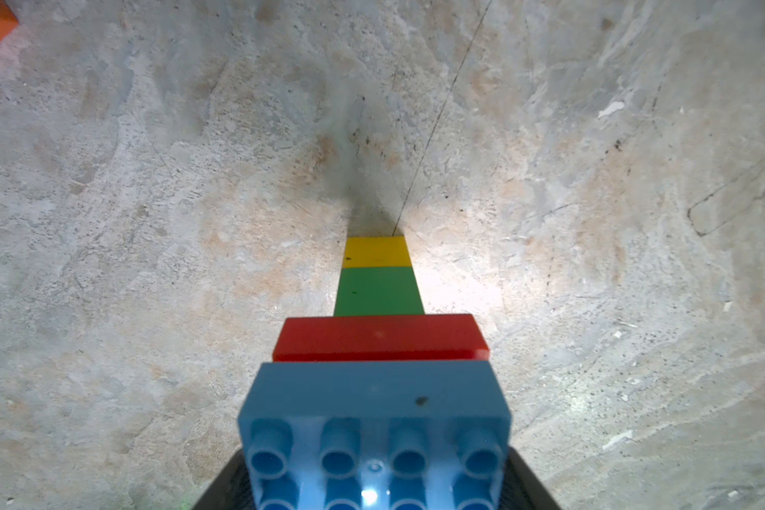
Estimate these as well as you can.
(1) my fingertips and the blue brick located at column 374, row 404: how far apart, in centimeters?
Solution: approximately 2.3 cm
